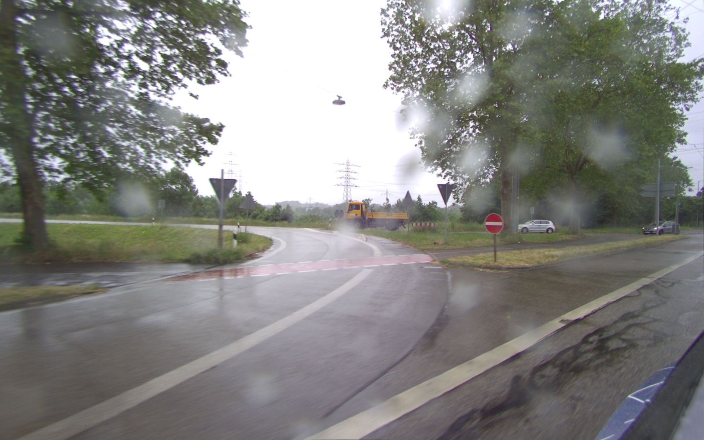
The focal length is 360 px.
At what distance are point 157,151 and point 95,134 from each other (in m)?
3.96

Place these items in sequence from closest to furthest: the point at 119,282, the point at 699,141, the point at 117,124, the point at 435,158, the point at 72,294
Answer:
1. the point at 72,294
2. the point at 119,282
3. the point at 117,124
4. the point at 435,158
5. the point at 699,141

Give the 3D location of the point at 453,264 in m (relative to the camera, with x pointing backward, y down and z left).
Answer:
(-10.90, 1.42, -3.16)

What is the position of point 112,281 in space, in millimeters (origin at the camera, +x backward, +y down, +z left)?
(-9213, 1596, 5935)

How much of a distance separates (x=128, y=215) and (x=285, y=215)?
3421 cm

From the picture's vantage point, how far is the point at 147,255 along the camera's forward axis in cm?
1337

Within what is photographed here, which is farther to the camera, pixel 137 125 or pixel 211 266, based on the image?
pixel 137 125

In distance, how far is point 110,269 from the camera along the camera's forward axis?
10802mm

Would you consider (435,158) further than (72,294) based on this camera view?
Yes

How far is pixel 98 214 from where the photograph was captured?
57673 mm

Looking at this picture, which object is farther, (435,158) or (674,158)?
(674,158)

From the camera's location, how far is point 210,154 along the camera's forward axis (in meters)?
14.3

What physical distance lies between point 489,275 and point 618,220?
56.6 m

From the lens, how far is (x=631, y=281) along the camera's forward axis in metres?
8.54

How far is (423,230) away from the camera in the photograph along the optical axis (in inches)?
1151

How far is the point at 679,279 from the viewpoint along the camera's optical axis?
29.1 feet

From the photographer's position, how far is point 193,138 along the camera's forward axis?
13.6 metres

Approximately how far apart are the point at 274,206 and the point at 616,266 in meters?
42.8

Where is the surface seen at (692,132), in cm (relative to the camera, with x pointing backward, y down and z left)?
(-3932, -869, -3730)

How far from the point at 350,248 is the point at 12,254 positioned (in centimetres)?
1204

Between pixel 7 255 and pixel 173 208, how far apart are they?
159ft

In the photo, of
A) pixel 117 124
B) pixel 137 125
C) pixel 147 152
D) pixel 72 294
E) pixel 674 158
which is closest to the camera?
pixel 72 294

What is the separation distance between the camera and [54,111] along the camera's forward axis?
12.4 meters
